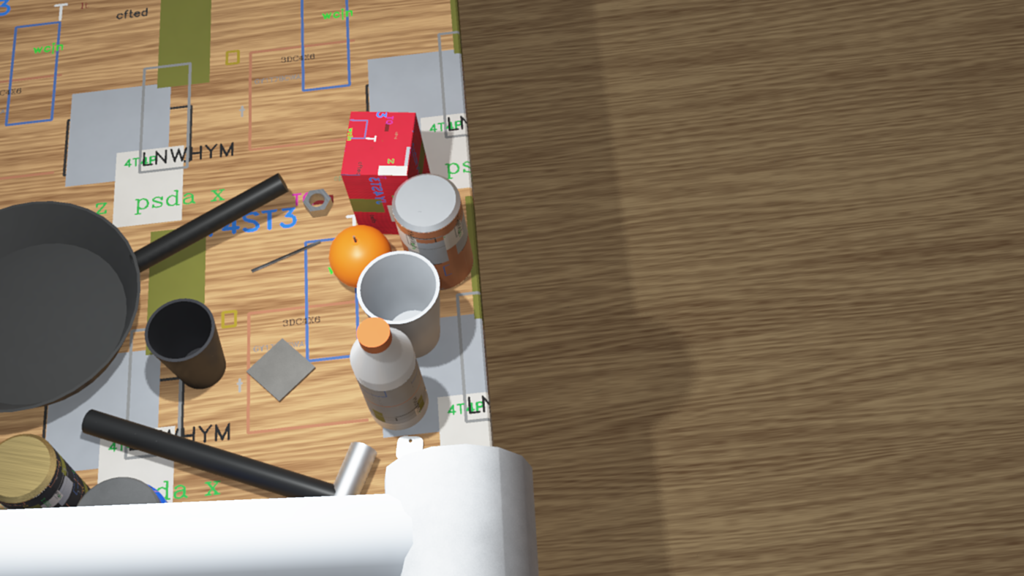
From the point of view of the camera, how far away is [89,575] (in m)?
0.974

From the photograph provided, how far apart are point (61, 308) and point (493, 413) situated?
2.722 feet

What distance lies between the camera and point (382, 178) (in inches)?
57.89

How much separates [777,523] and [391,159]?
36.68 inches

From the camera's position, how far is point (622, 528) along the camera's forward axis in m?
2.137

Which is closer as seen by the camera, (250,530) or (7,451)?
(250,530)

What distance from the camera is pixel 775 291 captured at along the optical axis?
2.297 metres

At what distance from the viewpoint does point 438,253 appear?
146.0cm

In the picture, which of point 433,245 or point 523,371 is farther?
point 523,371

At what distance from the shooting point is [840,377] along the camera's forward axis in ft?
7.281

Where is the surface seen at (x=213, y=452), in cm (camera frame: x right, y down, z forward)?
(-28.3, 15.6, 143.6)

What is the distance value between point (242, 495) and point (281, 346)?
0.158 m

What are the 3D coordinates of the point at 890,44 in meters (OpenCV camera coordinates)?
(0.626, -0.402, 2.499)

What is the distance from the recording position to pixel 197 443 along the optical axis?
1445mm

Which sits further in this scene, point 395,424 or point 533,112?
point 533,112

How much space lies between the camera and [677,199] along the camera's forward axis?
2.390m

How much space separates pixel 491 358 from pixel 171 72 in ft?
2.526
